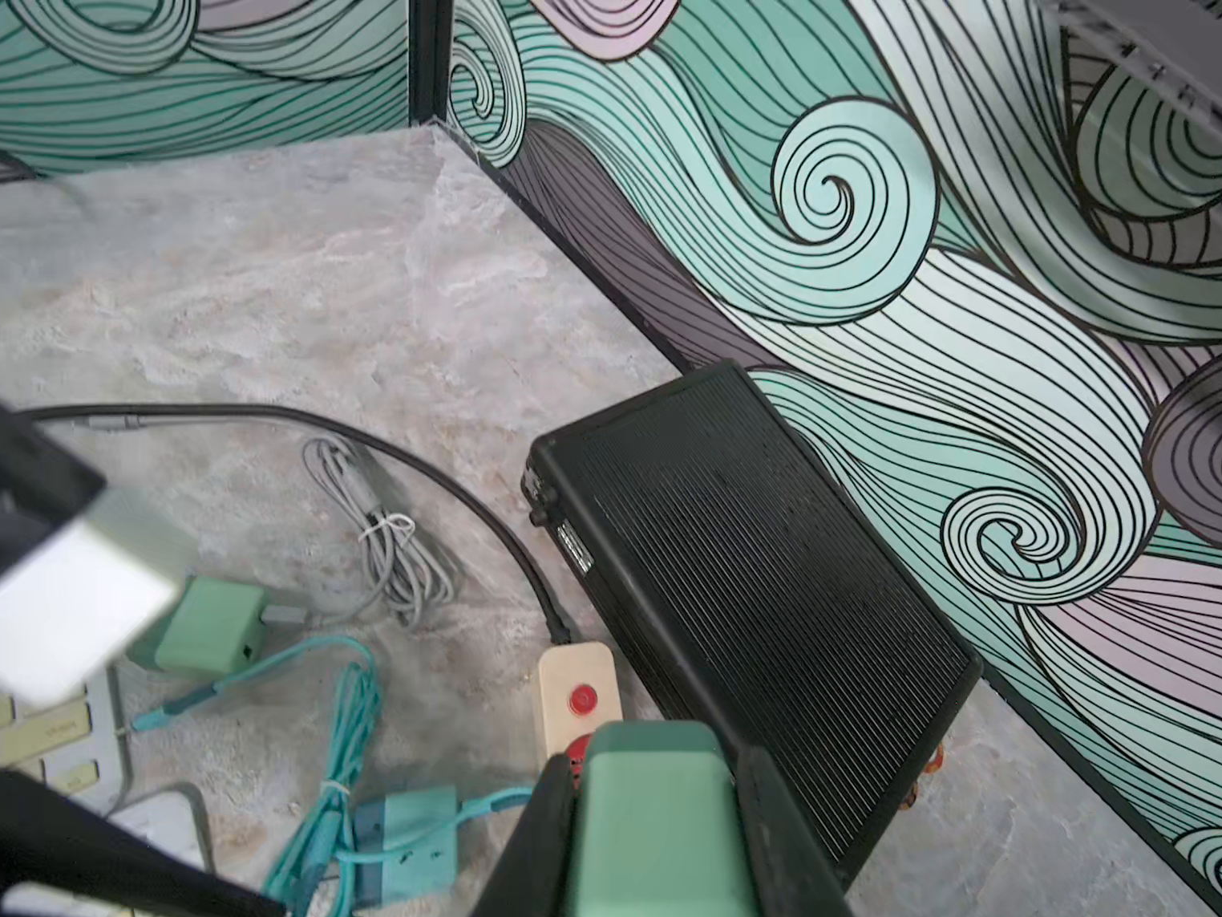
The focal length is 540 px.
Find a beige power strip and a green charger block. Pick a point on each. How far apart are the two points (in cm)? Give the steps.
Beige power strip: at (578, 703), depth: about 30.8 cm
Green charger block: at (658, 900), depth: about 7.0 cm
Gap in the image plane: about 8.1 cm
Depth gap = 30.8 - 7.0 = 23.8 cm
Distance = sqrt(gap in the image plane^2 + depth gap^2) = sqrt(8.1^2 + 23.8^2) = 25.1 cm
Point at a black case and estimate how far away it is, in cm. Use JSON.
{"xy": [781, 636], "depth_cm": 34.4}
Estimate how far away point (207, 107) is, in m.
0.478
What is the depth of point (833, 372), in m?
0.477
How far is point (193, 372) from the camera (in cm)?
35.3
